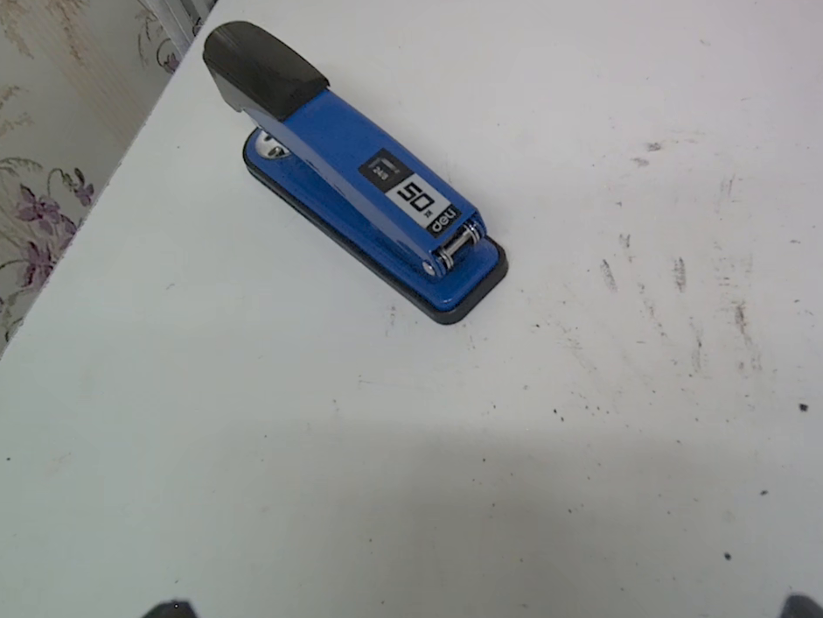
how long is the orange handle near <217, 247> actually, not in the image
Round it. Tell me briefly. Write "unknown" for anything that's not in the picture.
unknown
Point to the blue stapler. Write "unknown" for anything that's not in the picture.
<356, 175>
